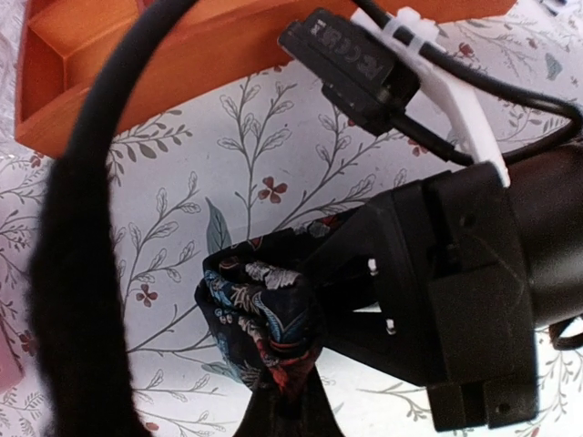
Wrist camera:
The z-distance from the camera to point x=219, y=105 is 0.16 m.
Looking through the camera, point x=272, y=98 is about 0.16 m away.
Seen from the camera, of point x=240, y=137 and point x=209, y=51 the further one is point x=240, y=137.
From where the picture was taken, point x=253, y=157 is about 0.16 m away.
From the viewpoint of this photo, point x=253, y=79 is 0.16 m away.
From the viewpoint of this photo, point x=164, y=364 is 0.14 m away.
